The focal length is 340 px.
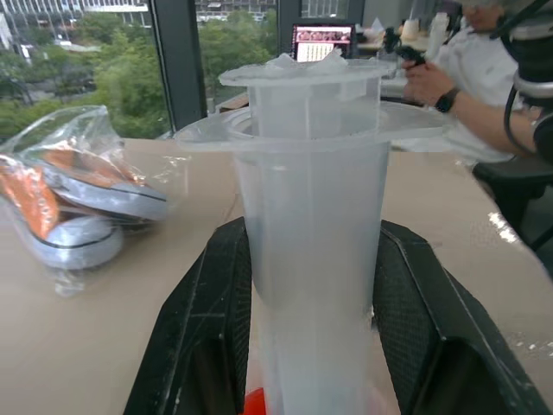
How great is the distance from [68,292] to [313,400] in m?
0.314

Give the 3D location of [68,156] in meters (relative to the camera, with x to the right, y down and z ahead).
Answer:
(-0.251, -0.063, 0.405)

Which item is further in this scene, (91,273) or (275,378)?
(91,273)

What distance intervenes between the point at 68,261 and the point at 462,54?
1.036 m

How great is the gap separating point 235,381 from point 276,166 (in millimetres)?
44

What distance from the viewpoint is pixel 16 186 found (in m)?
0.402

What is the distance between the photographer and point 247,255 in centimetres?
8.9

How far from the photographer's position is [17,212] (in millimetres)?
396

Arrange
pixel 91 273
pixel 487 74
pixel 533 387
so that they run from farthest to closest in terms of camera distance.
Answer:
pixel 487 74
pixel 91 273
pixel 533 387

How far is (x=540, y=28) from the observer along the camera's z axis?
0.824 feet

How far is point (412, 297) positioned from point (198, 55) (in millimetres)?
949

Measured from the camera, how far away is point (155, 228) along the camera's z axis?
418 mm

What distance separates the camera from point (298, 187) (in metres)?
0.073

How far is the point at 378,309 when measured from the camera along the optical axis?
3.42 inches

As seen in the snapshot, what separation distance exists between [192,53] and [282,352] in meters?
0.928

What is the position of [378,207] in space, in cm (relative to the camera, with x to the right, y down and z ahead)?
(2.4, 0.0, 8.0)

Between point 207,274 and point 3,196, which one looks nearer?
point 207,274

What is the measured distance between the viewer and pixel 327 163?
7.1 cm

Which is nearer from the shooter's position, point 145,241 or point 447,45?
point 145,241

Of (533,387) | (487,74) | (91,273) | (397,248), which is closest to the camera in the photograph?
(533,387)

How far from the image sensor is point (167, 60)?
89.1cm

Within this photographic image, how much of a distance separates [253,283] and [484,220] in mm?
444

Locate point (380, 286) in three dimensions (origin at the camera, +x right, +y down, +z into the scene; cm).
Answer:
(2.6, 2.0, 8.5)
